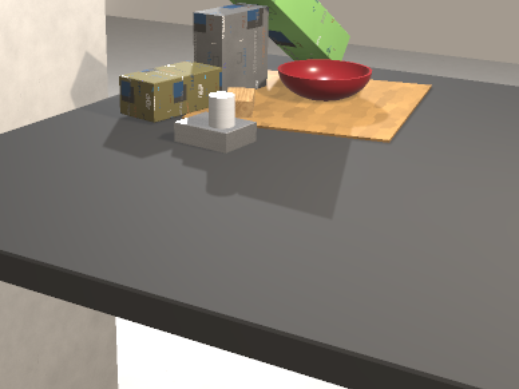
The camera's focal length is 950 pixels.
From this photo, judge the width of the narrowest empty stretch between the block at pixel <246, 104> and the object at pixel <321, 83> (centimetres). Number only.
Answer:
4.0
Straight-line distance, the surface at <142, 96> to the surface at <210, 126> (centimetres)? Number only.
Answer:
12.0
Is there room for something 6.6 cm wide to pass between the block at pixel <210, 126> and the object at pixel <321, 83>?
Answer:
yes
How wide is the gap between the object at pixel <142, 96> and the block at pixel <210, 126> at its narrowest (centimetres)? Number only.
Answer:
5.4
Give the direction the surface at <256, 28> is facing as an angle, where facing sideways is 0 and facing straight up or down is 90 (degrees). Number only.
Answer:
0
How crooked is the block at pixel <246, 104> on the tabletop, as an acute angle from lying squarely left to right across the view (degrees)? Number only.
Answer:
87
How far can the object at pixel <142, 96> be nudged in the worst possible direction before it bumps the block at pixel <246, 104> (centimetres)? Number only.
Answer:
0.7
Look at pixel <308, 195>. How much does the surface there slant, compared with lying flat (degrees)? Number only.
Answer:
0
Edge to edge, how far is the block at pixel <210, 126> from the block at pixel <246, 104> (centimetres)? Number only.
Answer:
4.8
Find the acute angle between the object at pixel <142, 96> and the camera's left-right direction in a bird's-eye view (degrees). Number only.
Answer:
50
